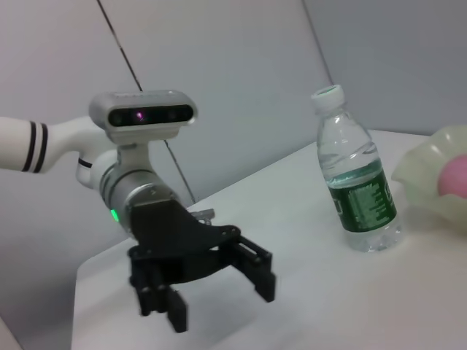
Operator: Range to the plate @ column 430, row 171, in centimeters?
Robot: About 51.3 centimeters.
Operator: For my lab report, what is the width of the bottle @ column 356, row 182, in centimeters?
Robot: That'd be about 5.9 centimeters.
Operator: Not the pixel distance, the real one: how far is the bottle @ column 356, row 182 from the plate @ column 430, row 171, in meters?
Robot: About 0.127 meters, straight-line.
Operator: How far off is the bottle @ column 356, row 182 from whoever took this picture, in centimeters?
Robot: About 44.0 centimeters.
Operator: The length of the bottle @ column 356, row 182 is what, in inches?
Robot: Roughly 7.0 inches.
